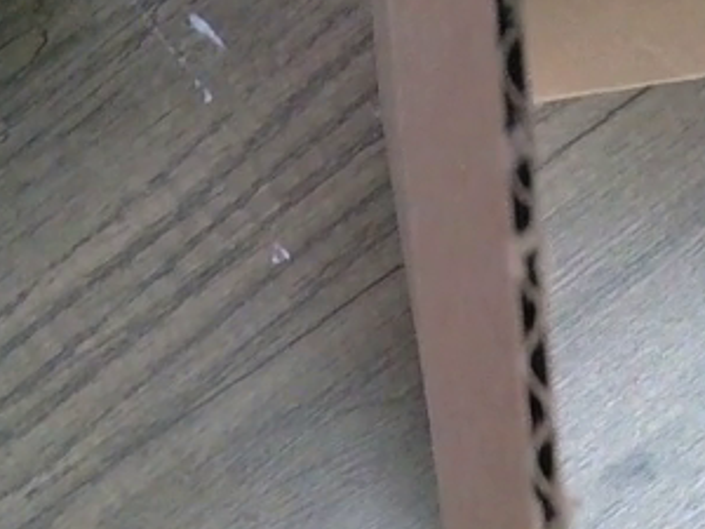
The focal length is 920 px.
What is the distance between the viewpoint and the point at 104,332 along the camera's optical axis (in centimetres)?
26.7

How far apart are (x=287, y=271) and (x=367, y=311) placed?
25 millimetres

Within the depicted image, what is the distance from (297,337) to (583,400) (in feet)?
0.281

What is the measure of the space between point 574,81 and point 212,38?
0.328ft

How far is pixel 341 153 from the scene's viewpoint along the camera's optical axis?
0.264 meters

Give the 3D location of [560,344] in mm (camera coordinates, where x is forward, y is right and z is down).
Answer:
(264, 61, 23)

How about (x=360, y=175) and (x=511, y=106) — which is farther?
(x=360, y=175)

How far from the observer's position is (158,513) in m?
0.269

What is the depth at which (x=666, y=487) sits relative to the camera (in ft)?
0.869

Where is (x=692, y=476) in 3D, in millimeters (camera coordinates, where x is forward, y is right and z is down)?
(265, 103, 64)

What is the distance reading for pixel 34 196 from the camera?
0.873 ft

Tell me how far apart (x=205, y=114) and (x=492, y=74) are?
0.696 feet

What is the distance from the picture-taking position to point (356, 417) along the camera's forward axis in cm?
26.6

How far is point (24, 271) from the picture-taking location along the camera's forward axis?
267 millimetres

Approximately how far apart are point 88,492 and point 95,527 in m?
0.010

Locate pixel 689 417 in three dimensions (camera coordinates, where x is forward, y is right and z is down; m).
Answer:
(0.264, 0.101, 0.046)

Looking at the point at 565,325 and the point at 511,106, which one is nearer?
the point at 511,106

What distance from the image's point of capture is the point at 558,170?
26.2 cm

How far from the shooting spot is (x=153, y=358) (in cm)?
26.7

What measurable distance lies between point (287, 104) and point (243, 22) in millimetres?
25
